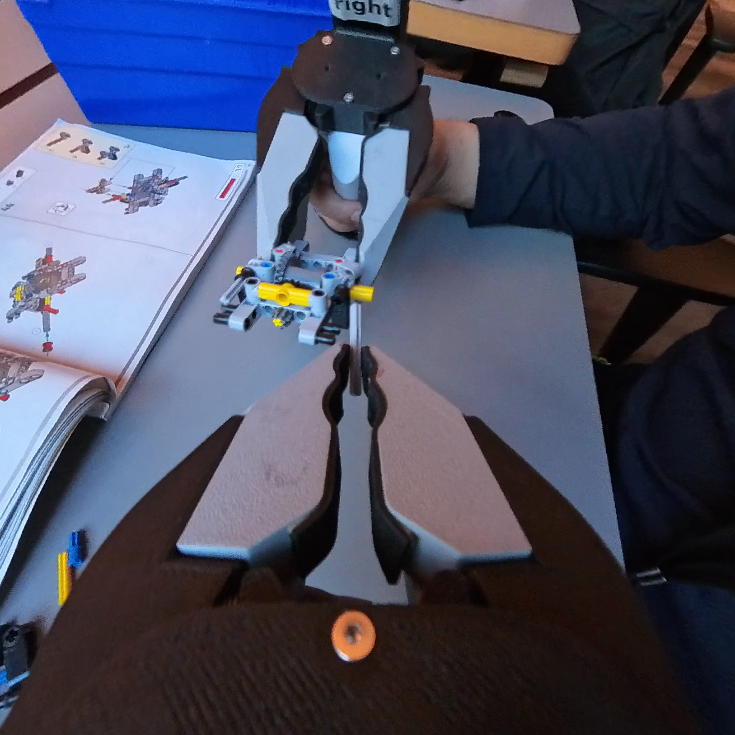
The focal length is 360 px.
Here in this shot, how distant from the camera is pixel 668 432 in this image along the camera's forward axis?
0.820 feet

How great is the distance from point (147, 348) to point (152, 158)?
0.22 metres

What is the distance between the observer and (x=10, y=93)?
38.0 cm

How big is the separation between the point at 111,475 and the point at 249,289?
5.16 inches

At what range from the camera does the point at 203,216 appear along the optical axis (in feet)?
1.01

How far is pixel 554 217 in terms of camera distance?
0.35 meters

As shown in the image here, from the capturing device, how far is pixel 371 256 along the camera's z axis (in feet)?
0.64

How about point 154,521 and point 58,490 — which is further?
point 58,490

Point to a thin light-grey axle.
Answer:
[355, 352]

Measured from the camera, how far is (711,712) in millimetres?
197

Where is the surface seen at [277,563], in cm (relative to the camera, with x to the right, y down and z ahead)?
(-1.7, 3.6, 6.5)

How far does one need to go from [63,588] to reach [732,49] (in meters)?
1.30

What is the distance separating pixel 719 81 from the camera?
9.035 ft

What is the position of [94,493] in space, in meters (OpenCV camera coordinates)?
(-0.146, 0.068, 0.187)

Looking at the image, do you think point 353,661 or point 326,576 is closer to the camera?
point 353,661

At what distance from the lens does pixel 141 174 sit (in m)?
0.33

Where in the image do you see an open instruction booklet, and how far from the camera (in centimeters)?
(40, 277), 25.1 centimeters

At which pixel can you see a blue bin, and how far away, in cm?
(168, 33), 31.4 cm

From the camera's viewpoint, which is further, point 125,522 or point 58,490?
point 58,490

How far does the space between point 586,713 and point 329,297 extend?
0.16 meters
